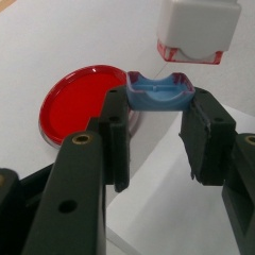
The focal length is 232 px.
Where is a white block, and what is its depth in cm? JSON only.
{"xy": [197, 27], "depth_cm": 7.8}
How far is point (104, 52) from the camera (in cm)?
22.7
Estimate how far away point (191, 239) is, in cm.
12.0
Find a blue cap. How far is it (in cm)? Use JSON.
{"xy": [159, 96], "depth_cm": 8.6}
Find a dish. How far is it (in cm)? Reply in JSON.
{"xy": [76, 100], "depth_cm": 18.0}
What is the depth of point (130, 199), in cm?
13.9
